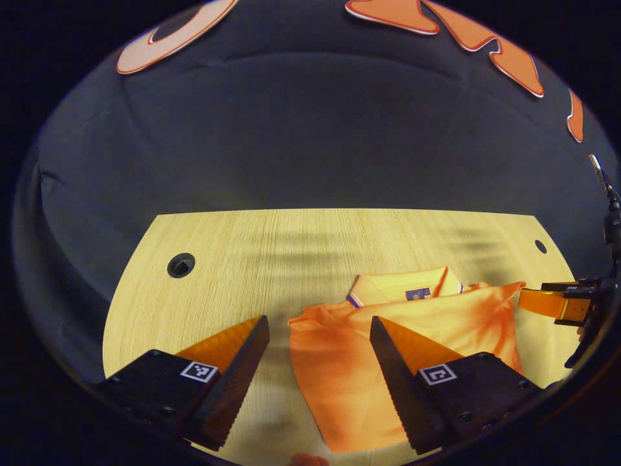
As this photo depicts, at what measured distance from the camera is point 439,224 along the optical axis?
0.372 meters

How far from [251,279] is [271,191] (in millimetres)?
181

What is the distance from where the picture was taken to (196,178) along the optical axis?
0.326 meters

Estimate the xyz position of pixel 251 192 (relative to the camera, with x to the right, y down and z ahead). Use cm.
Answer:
(-11.0, -8.5, 36.5)

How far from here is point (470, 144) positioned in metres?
0.238

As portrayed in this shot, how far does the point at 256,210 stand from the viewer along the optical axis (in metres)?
0.407

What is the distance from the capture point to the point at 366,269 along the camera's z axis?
0.981 ft

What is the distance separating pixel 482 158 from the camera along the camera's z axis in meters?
0.253

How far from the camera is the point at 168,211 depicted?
0.396 metres

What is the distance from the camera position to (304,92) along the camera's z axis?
205mm

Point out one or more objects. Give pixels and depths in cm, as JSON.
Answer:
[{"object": "wooden table", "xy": [242, 259], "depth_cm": 31.6}, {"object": "shirt", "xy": [344, 367], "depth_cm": 18.3}, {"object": "collar", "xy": [405, 290], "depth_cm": 25.8}]

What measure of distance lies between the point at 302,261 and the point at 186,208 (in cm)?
29.5

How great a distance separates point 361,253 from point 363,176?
14.6 centimetres

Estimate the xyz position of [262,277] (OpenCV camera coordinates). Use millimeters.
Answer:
(-70, 73, 290)

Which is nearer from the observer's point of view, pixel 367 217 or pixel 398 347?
pixel 398 347

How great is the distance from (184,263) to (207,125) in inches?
10.08

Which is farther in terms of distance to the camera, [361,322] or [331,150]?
[331,150]

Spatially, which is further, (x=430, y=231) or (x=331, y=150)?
(x=430, y=231)
